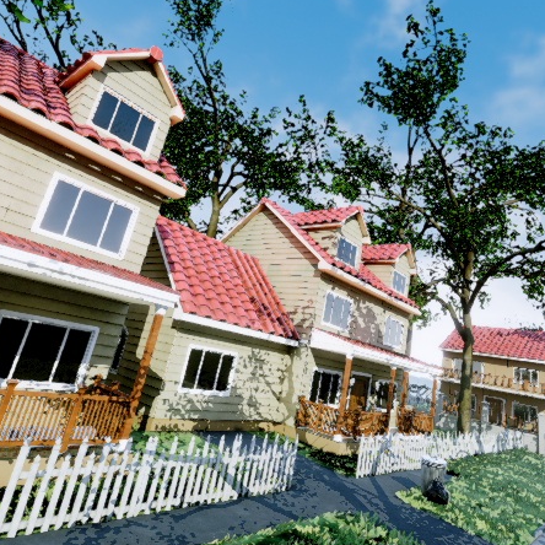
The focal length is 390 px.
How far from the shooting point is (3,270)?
7809mm

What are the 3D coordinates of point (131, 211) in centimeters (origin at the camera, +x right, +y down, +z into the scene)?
(-346, -155, 1003)

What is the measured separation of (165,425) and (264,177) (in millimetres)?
22535

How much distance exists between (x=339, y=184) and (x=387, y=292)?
2733 centimetres

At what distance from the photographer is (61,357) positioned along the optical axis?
29.7 ft

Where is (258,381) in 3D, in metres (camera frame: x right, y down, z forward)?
(-0.43, 3.77, 14.28)

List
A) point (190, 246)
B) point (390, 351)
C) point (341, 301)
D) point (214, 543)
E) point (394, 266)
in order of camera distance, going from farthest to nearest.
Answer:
point (394, 266) > point (390, 351) > point (341, 301) > point (190, 246) > point (214, 543)

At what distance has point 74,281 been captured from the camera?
723 centimetres

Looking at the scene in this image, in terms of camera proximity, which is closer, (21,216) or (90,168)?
(21,216)

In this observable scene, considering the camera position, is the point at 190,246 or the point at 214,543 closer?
the point at 214,543

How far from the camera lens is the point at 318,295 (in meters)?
15.2

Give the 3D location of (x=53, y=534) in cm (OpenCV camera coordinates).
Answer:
(-281, 337, 566)

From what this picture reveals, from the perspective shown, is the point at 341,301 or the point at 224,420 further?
the point at 341,301

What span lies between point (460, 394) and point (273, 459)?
2026 cm

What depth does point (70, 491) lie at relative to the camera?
232 inches

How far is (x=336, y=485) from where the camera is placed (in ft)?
32.8

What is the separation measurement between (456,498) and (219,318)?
829 cm

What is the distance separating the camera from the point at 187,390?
40.2ft

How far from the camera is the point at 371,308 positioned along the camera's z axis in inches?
709

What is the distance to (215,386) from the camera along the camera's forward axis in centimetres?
1301

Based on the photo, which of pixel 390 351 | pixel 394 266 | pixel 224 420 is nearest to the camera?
pixel 224 420

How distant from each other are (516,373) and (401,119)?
27.2 metres

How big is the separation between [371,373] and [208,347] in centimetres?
865
